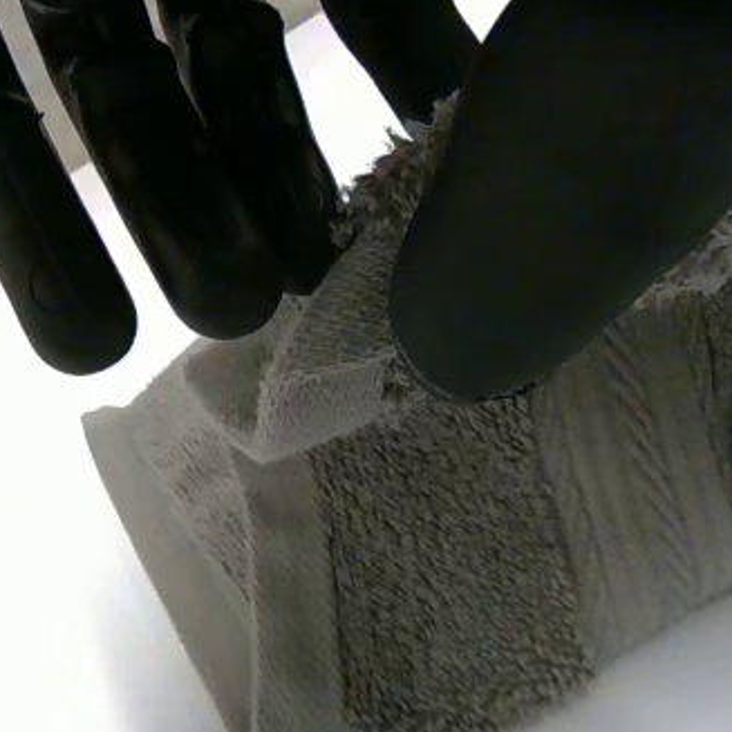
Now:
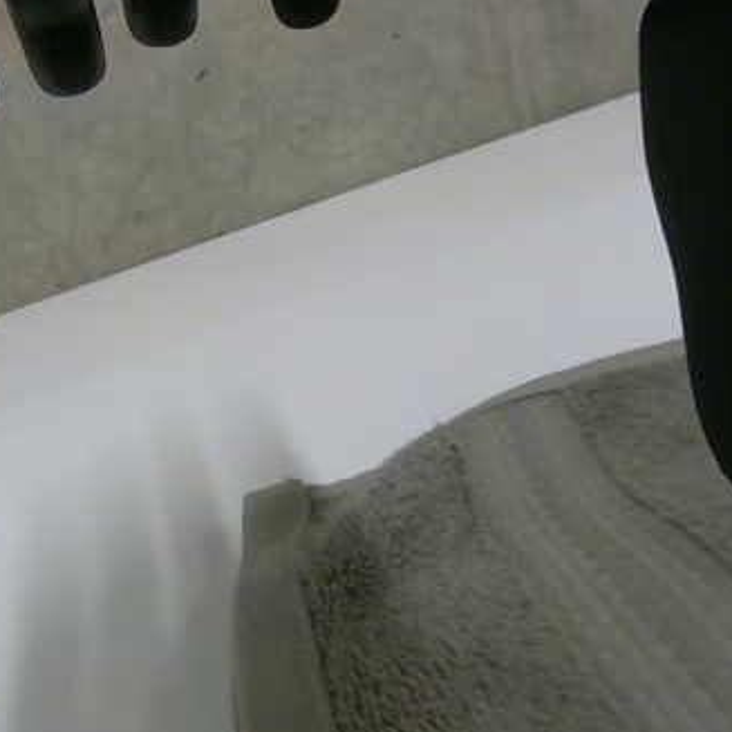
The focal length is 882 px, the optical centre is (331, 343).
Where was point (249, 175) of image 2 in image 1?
out of view
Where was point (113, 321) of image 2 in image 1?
out of view
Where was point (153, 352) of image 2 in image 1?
out of view
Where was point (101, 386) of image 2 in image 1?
out of view
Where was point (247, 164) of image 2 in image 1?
out of view
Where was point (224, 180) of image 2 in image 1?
out of view
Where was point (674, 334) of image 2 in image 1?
hidden
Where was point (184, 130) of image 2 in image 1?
out of view
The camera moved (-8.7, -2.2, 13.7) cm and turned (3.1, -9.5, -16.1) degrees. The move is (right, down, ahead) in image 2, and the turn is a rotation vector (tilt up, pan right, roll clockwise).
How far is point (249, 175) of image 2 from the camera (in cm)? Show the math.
Same point in image 1: out of view, so can't triangulate
Estimated depth ≈ 57.7 cm
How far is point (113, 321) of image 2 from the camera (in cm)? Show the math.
Same point in image 1: out of view, so can't triangulate
Estimated depth ≈ 48.0 cm
